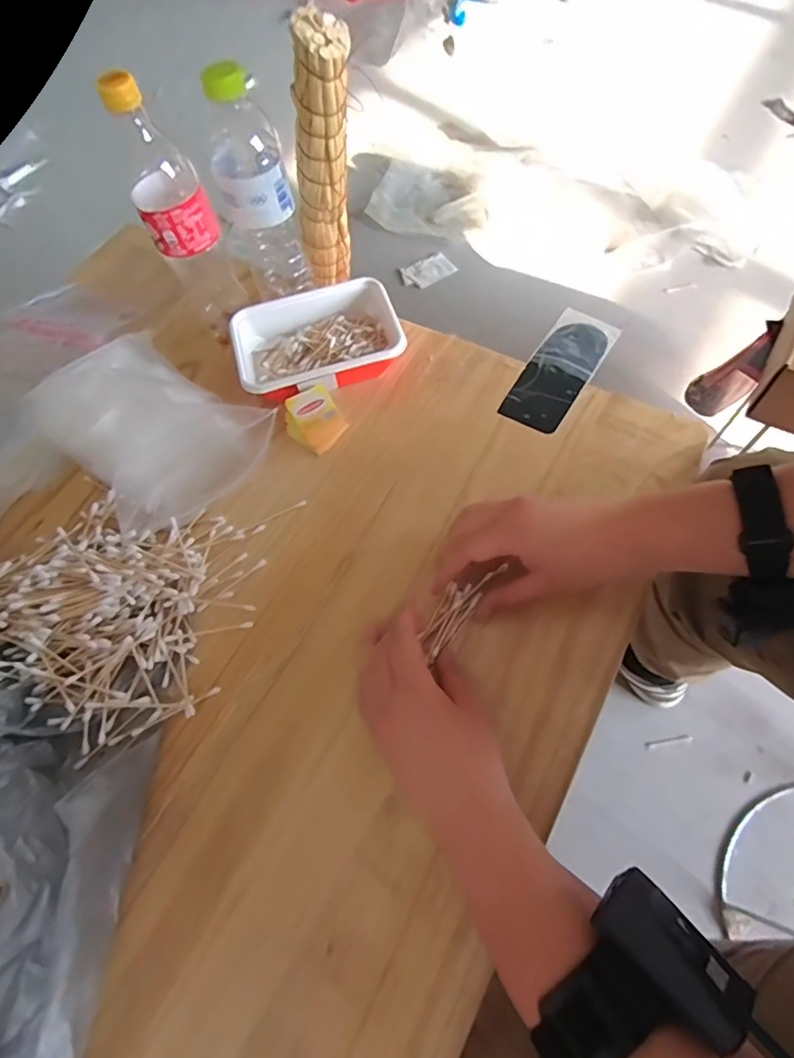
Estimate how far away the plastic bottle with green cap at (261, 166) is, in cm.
50.5
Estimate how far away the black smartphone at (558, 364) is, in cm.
54.9
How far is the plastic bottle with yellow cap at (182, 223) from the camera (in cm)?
49.2
